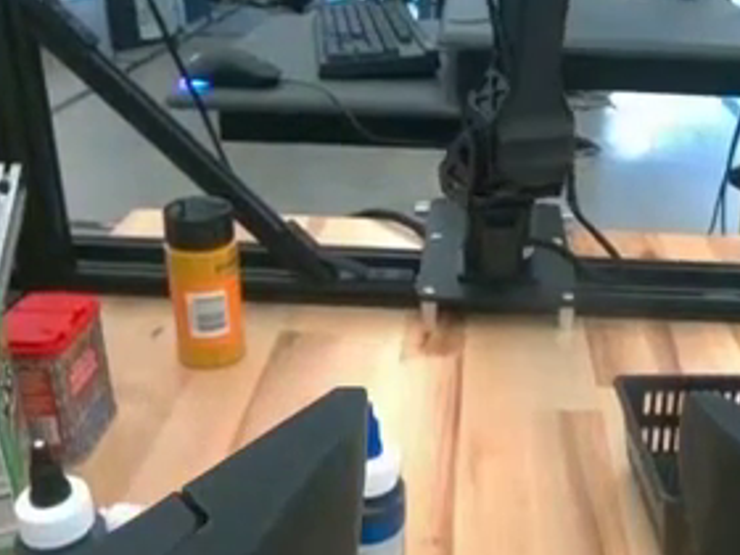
The photo places the surface at [344, 426] at a depth of 0.094 m.
The surface at [379, 48] appears at a camera distance of 1.144 m.
Relative to the camera, the surface at [506, 484] is deeper than the surface at [315, 482] by 0.407 m.
distance from the surface at [371, 107] to the surface at [315, 482] is roughly 0.955 m
The estimated depth of the surface at [233, 503] from the camera is 0.075 m.
The Euclidean distance from the surface at [506, 484] to the surface at [233, 503] measures 0.436 m.
The camera sees the surface at [511, 244] at a depth of 0.670 m.
